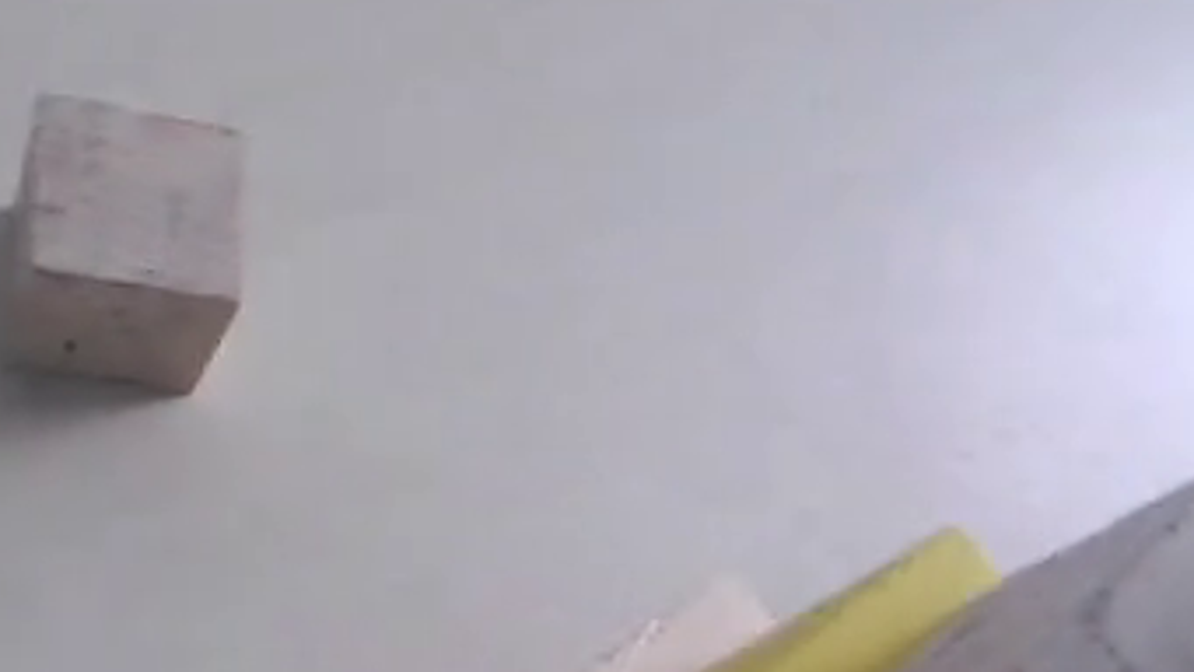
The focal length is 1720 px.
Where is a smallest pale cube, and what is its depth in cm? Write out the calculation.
Pixel: (127, 215)
Edges: (105, 377), (152, 115)
Span in the image = √((152 - 105)² + (377 - 115)²) = 266 px
Real span ≈ 5.1 cm
Depth = focal length × real span / span in the image = 1720 × 5.1 / 266 = 33.0 cm
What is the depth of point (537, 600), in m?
0.37
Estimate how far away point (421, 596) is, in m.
0.36
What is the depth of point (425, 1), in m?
0.42
